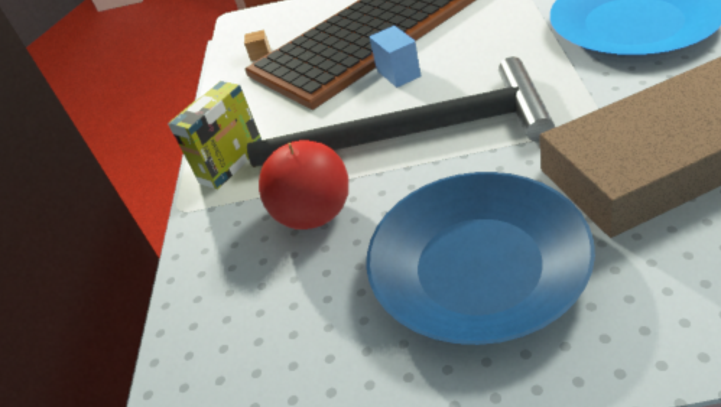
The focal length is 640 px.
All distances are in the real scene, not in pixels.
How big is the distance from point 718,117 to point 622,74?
5.86 inches

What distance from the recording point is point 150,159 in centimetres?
229.6

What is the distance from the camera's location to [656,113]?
0.514 m

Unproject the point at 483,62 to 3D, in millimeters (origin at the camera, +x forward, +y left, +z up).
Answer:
(695, -135, 155)

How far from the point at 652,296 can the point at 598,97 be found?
23.9 cm

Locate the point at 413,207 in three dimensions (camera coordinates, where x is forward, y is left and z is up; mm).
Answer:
(531, -45, -3)

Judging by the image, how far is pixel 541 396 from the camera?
16.13 inches

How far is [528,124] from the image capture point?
57.0 centimetres

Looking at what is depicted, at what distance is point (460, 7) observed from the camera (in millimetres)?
781

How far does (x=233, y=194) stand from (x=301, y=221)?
0.119 meters

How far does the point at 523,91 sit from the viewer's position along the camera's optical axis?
1.962 ft

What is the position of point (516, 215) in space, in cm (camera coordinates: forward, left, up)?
(51.4, -12.6, -1.0)

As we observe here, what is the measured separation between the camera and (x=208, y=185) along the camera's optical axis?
0.635 metres

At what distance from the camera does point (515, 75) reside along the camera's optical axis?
62.0 centimetres

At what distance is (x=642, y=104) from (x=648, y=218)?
0.103 metres

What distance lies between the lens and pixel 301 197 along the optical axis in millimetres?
517
